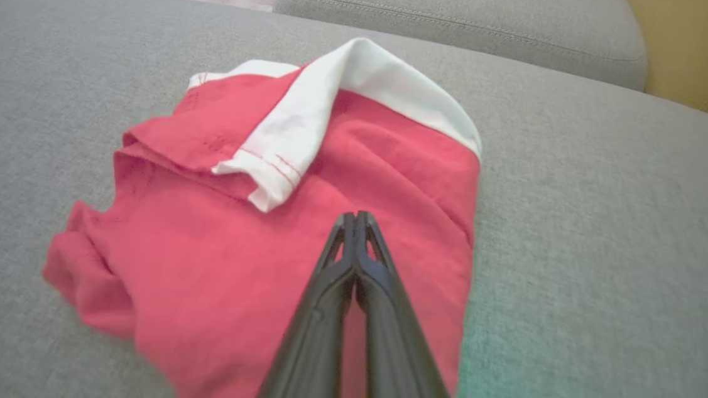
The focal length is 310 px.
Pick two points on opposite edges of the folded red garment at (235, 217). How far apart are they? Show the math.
Actual span ~ 17.1 cm
Endpoints: (69, 220), (474, 215)
Span in the image = sqrt((474 - 69)**2 + (220 - 215)**2) = 405 px
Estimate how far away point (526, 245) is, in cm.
15.6
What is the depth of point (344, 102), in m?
0.150
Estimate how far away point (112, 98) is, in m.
0.203
